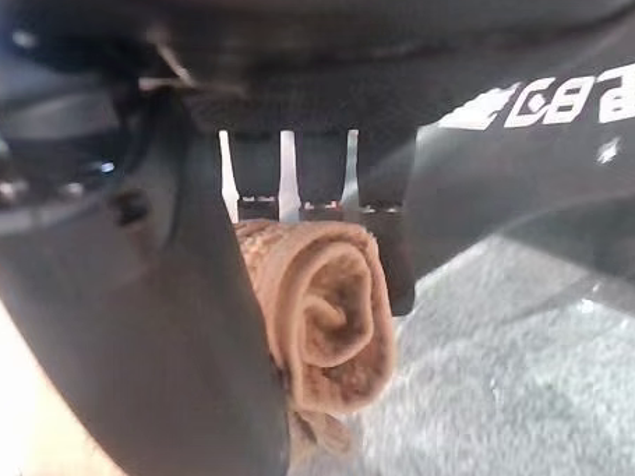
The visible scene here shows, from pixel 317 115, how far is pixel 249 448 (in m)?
0.059

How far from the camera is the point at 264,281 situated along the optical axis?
82 millimetres

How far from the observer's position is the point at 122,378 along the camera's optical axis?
0.188 feet

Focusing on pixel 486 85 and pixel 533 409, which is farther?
pixel 533 409

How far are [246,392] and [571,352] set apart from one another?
0.148m

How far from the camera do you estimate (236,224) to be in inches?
4.12

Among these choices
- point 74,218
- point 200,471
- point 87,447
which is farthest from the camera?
point 87,447

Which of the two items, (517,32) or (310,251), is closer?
(517,32)

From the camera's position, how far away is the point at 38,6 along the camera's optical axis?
4.5cm

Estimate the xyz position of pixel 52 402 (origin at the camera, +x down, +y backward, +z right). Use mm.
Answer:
(43, -102, -69)

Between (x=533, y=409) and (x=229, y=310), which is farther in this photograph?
(x=533, y=409)

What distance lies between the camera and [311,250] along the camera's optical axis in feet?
0.281

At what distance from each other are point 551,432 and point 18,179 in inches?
7.04

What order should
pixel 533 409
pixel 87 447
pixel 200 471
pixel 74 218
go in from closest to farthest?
pixel 74 218 → pixel 200 471 → pixel 87 447 → pixel 533 409

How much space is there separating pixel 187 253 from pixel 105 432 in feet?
0.108

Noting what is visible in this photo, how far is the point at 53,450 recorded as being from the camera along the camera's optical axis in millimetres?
101

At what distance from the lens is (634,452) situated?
0.147 m

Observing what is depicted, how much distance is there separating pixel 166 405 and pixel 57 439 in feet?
0.213

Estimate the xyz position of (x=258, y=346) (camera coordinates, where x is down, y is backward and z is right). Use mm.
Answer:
(19, -70, -10)

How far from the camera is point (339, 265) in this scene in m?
0.089

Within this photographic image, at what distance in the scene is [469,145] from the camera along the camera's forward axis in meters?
0.192

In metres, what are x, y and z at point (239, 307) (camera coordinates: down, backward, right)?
(0.011, -0.064, -0.012)
